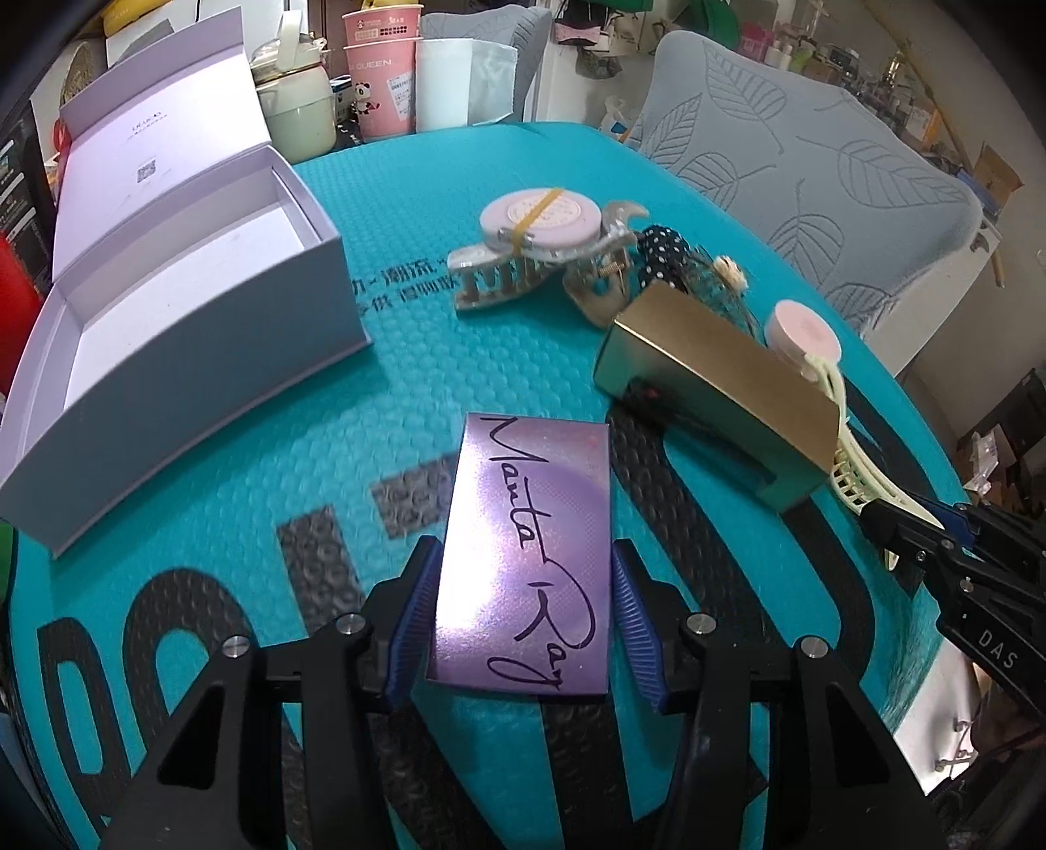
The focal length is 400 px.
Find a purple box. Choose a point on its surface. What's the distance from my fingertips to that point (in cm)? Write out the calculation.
Where the fingertips would meet: at (520, 547), depth ~ 13.1 cm
Purple box: at (524, 582), depth ~ 10.5 cm
Ahead = object depth - fingertip depth = 10.5 - 13.1 = -2.6 cm
Right of the fingertips ~ 0.1 cm
Down from the fingertips ~ 0.3 cm
Total distance = sqrt(ahead**2 + right**2 + down**2) = sqrt((-2.6)**2 + 0.1**2 + 0.3**2) = 2.6 cm
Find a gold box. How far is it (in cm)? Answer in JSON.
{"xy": [670, 358], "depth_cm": 13.1}
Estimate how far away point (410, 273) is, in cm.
19.9
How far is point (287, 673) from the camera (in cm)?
6.1
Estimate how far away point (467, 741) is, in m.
0.096
